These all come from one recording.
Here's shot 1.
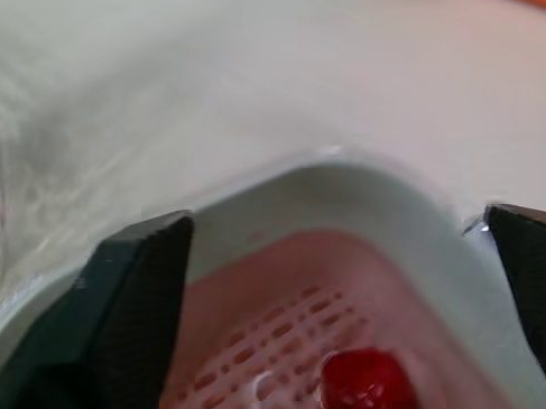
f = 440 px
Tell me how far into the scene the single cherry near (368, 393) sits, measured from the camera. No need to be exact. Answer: 6 inches
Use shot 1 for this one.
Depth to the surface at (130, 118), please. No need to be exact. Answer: 11 inches
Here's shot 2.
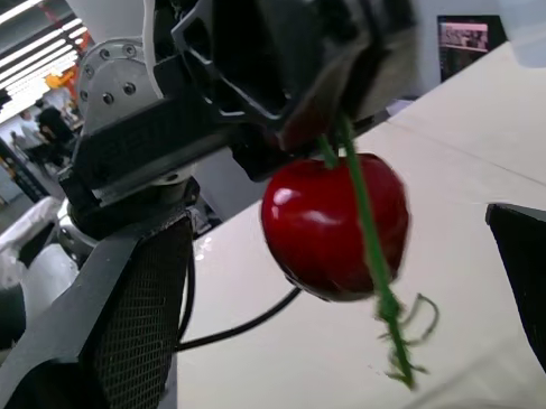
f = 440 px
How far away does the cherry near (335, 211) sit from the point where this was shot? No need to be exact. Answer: 3 inches
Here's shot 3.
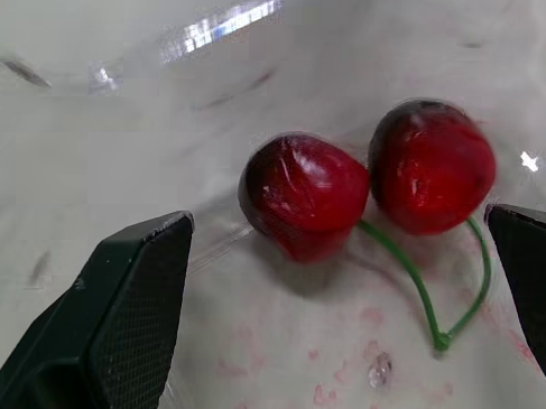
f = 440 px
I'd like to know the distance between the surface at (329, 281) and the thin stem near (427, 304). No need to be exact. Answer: 1 inch
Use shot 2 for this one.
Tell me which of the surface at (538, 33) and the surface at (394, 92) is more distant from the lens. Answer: the surface at (538, 33)
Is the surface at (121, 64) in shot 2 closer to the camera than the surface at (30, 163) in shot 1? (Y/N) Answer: Y
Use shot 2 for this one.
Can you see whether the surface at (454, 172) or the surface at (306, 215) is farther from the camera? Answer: the surface at (454, 172)
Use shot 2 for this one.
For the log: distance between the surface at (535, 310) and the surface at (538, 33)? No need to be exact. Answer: 24 inches
